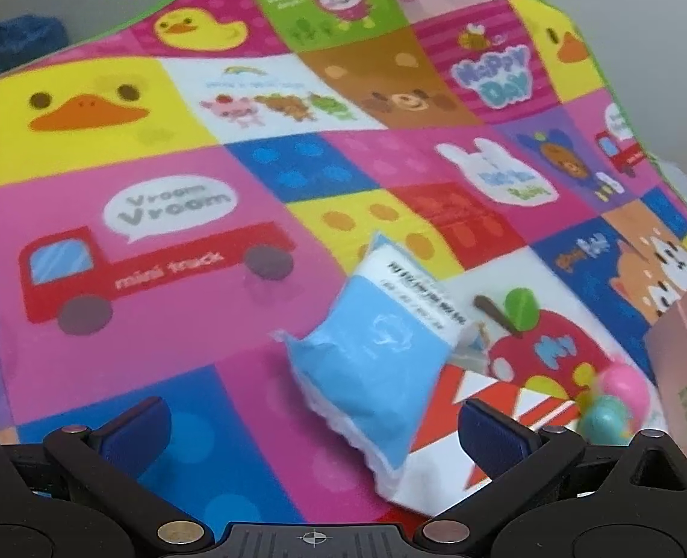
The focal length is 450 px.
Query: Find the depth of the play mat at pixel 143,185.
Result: 0.286 meters.
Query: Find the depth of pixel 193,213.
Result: 0.272 meters.
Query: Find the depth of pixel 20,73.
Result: 0.335 meters.
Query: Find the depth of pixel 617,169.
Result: 0.618 meters.
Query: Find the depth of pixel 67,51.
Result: 0.400 meters.
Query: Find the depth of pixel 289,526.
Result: 0.061 meters.
